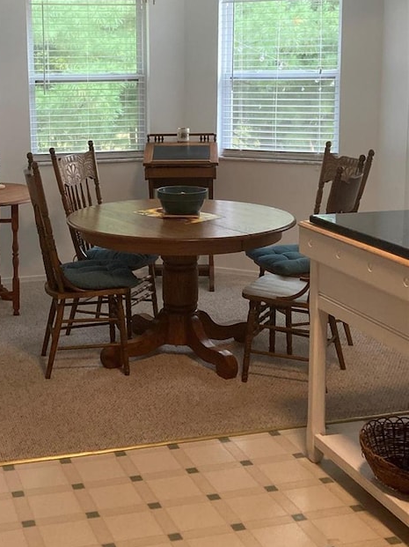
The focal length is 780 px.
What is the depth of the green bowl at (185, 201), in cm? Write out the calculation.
Edges: (156, 197), (207, 197)
True span ≈ 24.6 cm
Span in pixels = 207 - 156 = 51 px
Distance from the camera = focal length * true span / span in pixels = 780 * 24.6 / 51 = 376.2 cm
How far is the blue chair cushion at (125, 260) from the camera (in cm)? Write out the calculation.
Edges: (85, 253), (154, 264)
True span ≈ 36.6 cm
Span in pixels = sqrt((154 - 85)^2 + (264 - 253)^2) = 70 px
Distance from the camera = focal length * true span / span in pixels = 780 * 36.6 / 70 = 407.8 cm
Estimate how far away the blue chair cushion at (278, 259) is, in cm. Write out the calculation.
Edges: (248, 257), (306, 257)
True span ≈ 29.6 cm
Span in pixels = 306 - 248 = 58 px
Distance from the camera = focal length * true span / span in pixels = 780 * 29.6 / 58 = 398.1 cm
